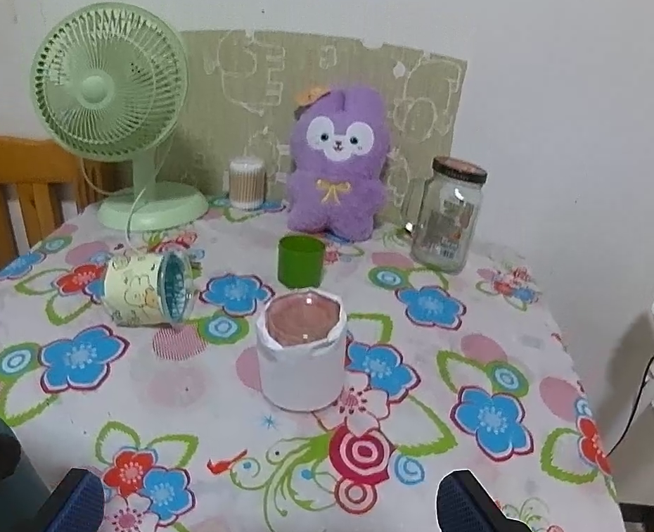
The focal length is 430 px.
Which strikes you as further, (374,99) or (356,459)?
(374,99)

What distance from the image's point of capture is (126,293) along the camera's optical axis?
13.95 inches

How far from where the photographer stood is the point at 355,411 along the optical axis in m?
0.33

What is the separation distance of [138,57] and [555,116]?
0.58m

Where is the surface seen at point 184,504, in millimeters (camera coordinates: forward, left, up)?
(231, 88, -148)

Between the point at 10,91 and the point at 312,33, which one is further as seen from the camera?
the point at 10,91

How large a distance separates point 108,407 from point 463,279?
45.3cm

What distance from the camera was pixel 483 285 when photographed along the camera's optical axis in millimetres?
556

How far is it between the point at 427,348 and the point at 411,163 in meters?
0.34

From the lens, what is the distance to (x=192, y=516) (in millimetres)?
224

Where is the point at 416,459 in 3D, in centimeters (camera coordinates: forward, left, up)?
(29.1, -6.9, -13.9)

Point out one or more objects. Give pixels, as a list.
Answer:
- cup (13, 512)

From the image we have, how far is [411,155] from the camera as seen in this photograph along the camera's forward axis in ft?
2.14

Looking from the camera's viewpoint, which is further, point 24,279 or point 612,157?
point 612,157

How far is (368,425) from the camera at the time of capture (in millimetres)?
316

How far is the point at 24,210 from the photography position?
734mm

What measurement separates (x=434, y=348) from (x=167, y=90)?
1.370ft

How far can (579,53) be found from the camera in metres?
0.53
